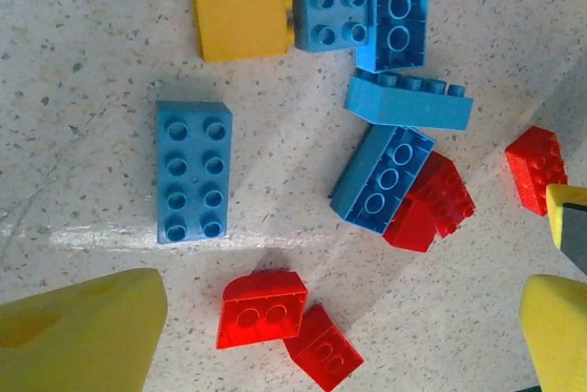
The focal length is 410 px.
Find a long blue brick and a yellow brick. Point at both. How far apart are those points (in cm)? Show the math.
Long blue brick: at (379, 176), depth ≈ 22.9 cm
Yellow brick: at (242, 18), depth ≈ 17.6 cm
Gap in the image plane ≈ 9.7 cm
Depth gap = 22.9 − 17.6 = 5.3 cm
Straight-line distance = √(gap in the image plane² + depth gap²) = √(9.7² + 5.3²) = 11.1 cm
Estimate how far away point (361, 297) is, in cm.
28.4
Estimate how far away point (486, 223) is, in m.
0.318
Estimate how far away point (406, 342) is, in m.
0.321
